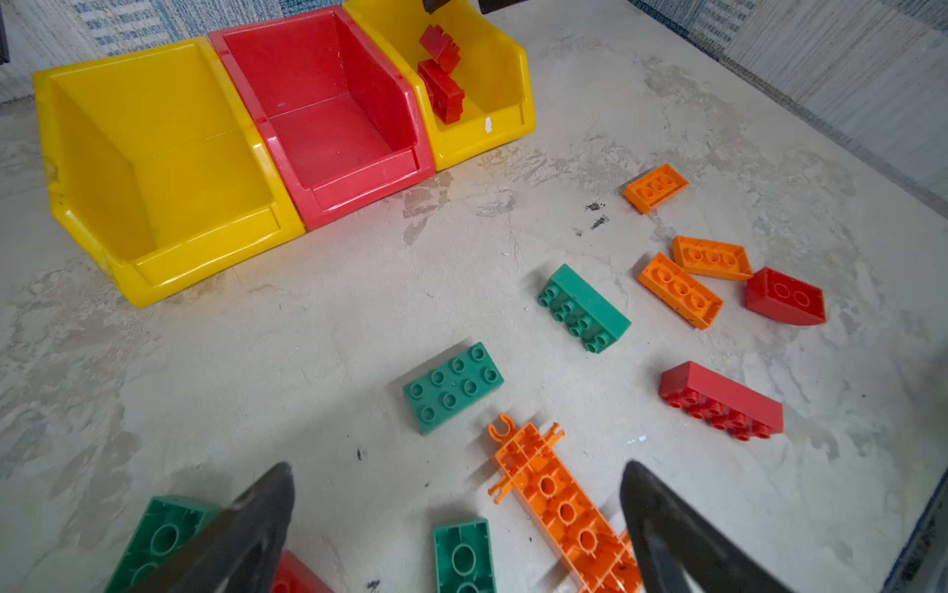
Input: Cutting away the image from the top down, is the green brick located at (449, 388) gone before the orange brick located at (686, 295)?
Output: no
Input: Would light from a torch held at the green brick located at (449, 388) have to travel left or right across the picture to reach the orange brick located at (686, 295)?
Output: right
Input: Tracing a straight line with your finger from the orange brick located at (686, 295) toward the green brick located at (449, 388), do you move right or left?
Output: left
